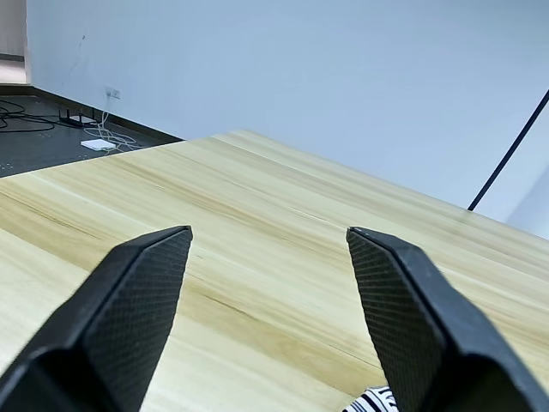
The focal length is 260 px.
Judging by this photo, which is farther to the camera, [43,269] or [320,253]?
[320,253]

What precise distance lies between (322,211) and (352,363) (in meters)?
0.280

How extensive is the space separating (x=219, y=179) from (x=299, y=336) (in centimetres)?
30.7

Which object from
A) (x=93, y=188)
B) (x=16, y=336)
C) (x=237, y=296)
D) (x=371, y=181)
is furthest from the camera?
(x=371, y=181)

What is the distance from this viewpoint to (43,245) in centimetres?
22.2

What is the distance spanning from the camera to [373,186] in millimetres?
717

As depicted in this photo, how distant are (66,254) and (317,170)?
1.880 feet

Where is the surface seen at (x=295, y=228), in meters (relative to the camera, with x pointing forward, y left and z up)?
(0.376, -0.029, -0.012)

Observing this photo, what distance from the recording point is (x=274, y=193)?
18.38 inches

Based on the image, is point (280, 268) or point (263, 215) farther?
point (263, 215)

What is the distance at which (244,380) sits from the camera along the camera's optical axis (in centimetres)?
17.6

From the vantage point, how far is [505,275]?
1.464 ft

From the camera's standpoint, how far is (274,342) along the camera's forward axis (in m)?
0.206

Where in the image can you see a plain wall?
(300, 69)

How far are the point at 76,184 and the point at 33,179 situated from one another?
0.041 metres

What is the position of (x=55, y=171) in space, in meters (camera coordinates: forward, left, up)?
(0.324, 0.275, 0.061)

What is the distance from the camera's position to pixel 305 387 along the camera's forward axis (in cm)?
18.3

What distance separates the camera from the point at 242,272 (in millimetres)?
265
